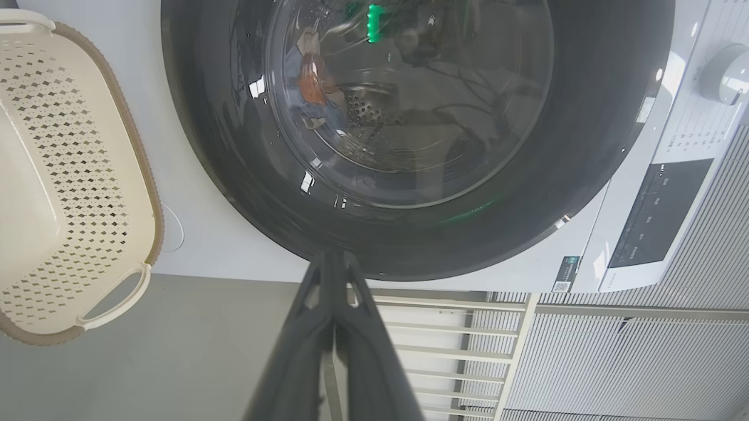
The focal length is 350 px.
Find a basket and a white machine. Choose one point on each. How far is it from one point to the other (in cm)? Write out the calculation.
Basket: at (25, 216), depth ≈ 42.6 cm
White machine: at (607, 252), depth ≈ 43.5 cm
Offset in the image plane ≈ 73.7 cm
Depth offset = 43.5 - 42.6 = 0.9 cm
Distance = √(offset in the image plane² + depth offset²) = √(73.7² + 0.9²) = 73.7 cm
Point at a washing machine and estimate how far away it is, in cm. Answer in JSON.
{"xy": [448, 112], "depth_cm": 38.8}
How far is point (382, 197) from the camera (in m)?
0.433
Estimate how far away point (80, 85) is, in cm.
39.0
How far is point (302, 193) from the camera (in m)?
0.428
